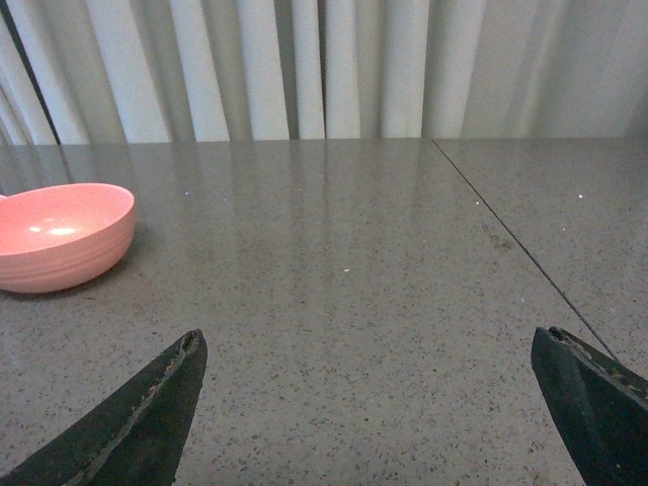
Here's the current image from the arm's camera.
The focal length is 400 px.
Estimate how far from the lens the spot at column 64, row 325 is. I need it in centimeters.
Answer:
Approximately 29.0 cm.
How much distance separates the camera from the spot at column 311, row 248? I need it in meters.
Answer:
The spot at column 311, row 248 sits about 0.385 m away.
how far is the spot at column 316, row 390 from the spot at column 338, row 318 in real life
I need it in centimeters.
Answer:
Roughly 6.7 cm in a straight line.
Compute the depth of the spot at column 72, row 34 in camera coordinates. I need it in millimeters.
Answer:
Somewhere near 655 mm.
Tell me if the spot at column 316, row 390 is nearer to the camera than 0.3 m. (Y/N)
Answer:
Y.
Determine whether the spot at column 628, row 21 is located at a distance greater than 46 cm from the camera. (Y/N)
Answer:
Y.
